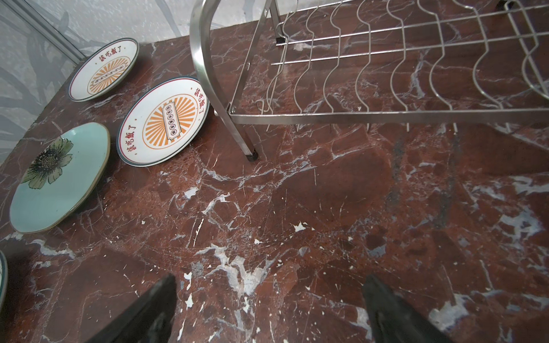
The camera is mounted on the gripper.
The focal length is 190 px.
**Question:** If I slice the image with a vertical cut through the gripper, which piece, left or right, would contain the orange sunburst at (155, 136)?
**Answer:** left

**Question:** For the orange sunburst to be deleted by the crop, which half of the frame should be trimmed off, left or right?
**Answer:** left

